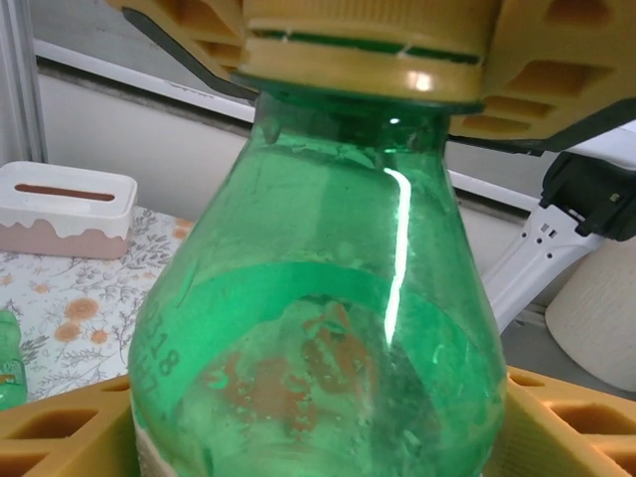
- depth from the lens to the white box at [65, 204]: 56.4 cm
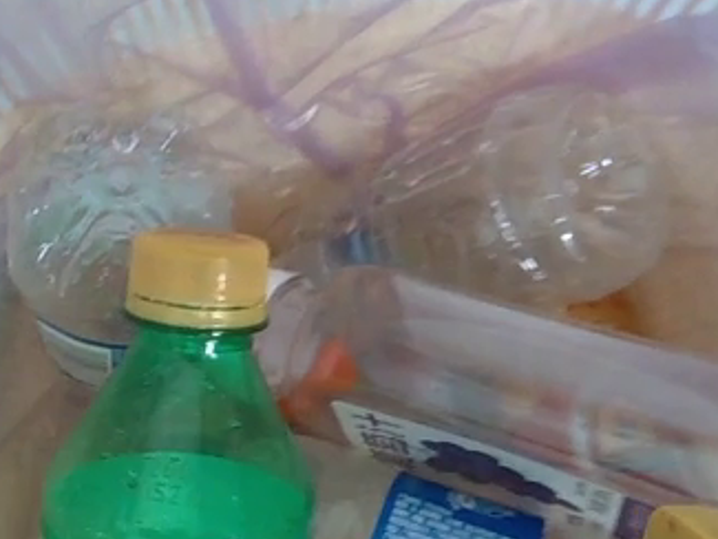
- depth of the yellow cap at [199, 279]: 17.5 cm
